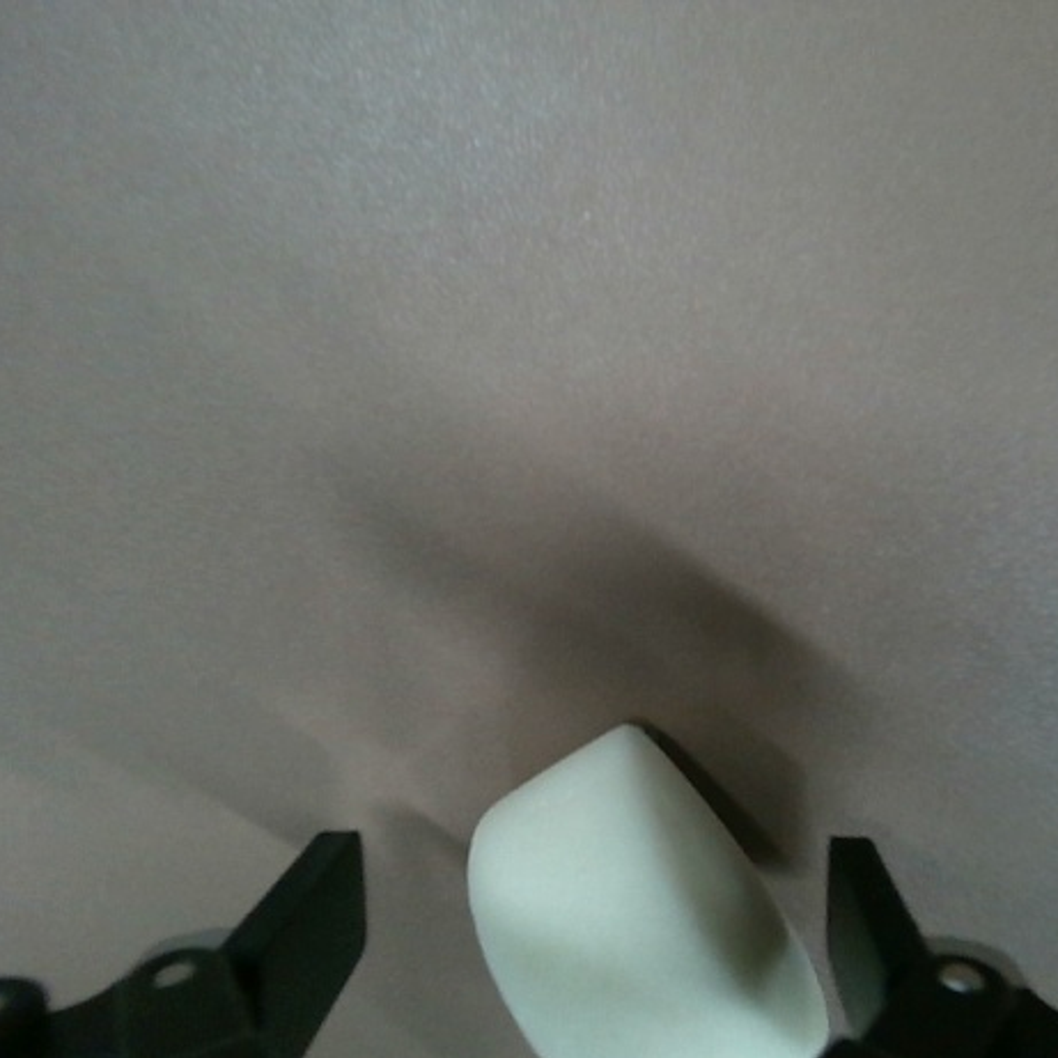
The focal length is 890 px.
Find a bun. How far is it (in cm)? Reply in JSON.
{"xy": [643, 955], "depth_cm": 13.3}
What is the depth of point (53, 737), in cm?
16.2
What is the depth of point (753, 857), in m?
0.16
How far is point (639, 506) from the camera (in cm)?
14.8
